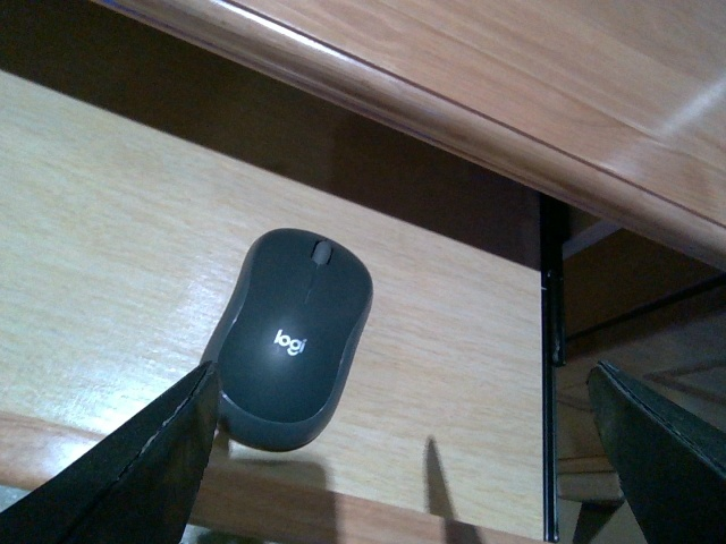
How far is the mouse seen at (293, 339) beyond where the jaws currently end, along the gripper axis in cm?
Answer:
The fingertips would draw level with the mouse seen at (293, 339) after a forward move of 5 cm.
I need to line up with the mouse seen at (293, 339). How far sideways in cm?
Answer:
Lining my fingers up with the mouse seen at (293, 339) takes a sideways move of 3 cm to the left.
